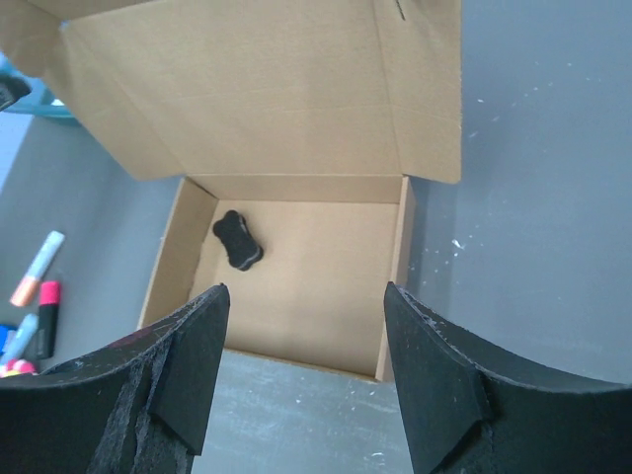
(1) Compute the depth of pixel [77, 354] in camera coordinates. Answer in centimetres. Round it. Digits only.
Solution: 50
(2) Compute the depth of pixel [431, 98] in camera coordinates. Answer in centimetres. Round it. Digits only.
Solution: 26
(3) Compute the depth of pixel [439, 49] in camera coordinates. Answer in centimetres. Round it. Digits only.
Solution: 23
(4) Compute the depth of pixel [279, 438] in camera coordinates. Answer in centimetres. Round it. Digits only.
Solution: 38
(5) Compute the depth of pixel [73, 283] in camera coordinates. Answer in centimetres. Round it. Digits only.
Solution: 55
(6) Compute the depth of pixel [29, 305] in camera coordinates. Answer in centimetres. Round it. Digits only.
Solution: 56
(7) Estimate the real-world distance between pixel [73, 283] and pixel [279, 438]. Answer in centimetres. Round it. Digits only.
Solution: 38
